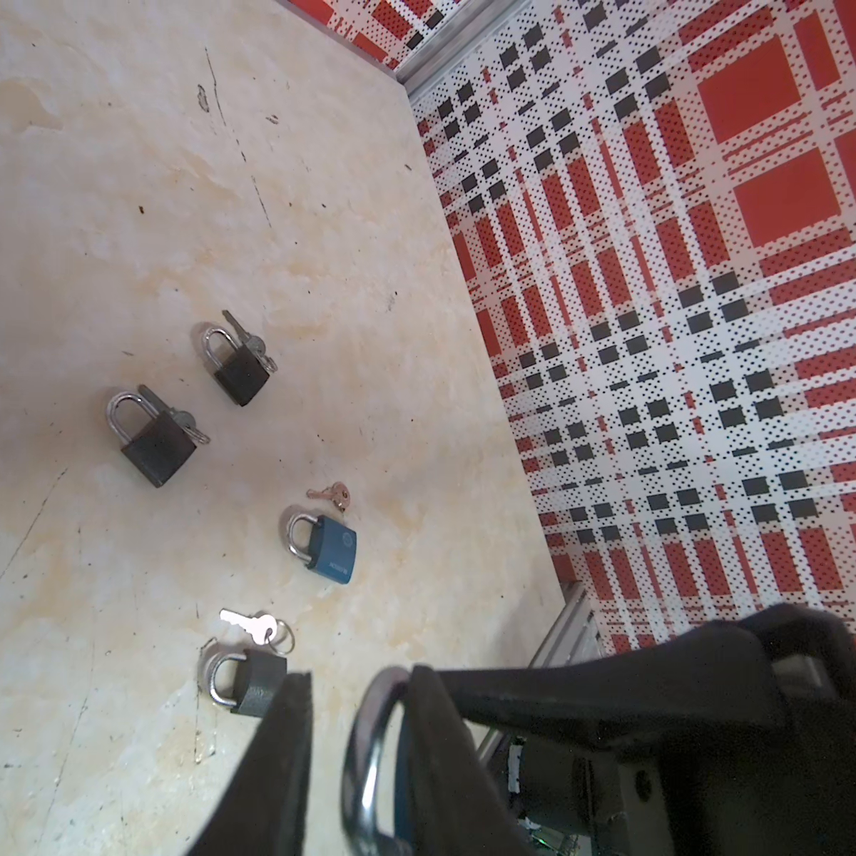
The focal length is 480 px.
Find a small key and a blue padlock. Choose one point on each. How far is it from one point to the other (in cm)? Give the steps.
Small key: at (260, 625), depth ~ 30.1 cm
Blue padlock: at (331, 551), depth ~ 34.2 cm
Gap across the image ~ 5.4 cm
Depth gap = 34.2 - 30.1 = 4.1 cm
Distance = sqrt(gap across the image**2 + depth gap**2) = sqrt(5.4**2 + 4.1**2) = 6.8 cm
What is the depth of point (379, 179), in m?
0.554
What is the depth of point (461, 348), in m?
0.602
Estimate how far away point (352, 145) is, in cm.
52.8
